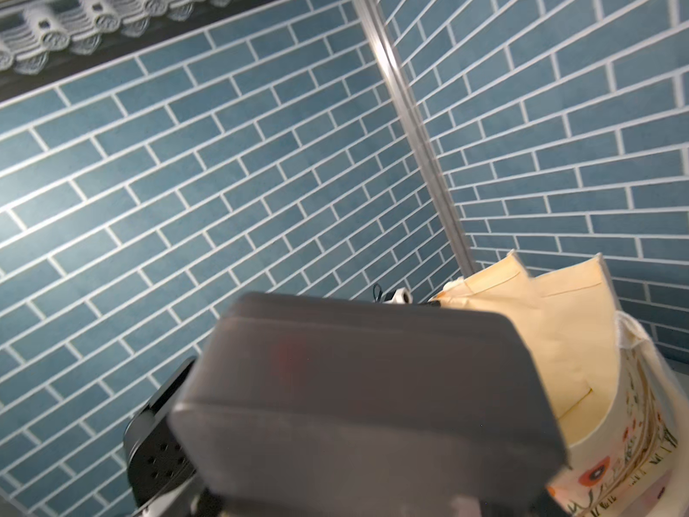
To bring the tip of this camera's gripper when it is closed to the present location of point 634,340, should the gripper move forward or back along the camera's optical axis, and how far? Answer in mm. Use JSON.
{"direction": "forward", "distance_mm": 157}

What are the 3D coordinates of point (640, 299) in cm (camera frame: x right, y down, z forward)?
(51.3, 6.6, 48.7)

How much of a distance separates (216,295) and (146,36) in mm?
444

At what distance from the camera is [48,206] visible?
0.488m

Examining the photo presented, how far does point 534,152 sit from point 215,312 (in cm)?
66.8

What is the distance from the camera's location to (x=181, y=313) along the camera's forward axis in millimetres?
573

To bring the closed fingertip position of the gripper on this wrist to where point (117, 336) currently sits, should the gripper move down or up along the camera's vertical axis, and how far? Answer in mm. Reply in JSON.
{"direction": "down", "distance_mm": 81}

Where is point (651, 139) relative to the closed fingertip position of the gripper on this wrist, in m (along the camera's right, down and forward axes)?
(0.402, -0.199, 0.282)

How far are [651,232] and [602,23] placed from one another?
28.4 cm

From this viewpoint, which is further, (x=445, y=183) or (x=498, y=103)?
(x=445, y=183)

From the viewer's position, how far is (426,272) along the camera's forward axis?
79.6 cm

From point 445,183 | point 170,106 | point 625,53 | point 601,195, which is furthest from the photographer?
point 445,183

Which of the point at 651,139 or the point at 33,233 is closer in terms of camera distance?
the point at 651,139

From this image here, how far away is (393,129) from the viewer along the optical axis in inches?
28.23

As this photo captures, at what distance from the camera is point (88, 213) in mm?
509

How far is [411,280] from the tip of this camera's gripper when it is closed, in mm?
707

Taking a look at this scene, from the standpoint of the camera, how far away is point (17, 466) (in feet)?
1.639

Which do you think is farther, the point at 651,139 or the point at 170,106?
the point at 170,106

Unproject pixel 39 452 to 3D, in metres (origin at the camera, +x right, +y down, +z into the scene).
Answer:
(-0.532, 0.315, 0.509)

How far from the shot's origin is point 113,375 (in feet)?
1.770

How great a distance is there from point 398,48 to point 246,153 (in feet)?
1.305

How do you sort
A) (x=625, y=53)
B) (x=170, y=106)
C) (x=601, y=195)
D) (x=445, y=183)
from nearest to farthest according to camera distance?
(x=625, y=53) < (x=601, y=195) < (x=170, y=106) < (x=445, y=183)

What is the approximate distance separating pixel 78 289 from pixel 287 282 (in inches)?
14.22

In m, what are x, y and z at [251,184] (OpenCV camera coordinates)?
(-0.190, -0.141, 0.604)

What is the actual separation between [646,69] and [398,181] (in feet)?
1.478

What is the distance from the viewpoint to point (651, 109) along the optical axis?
36.1cm

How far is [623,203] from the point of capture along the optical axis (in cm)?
43.7
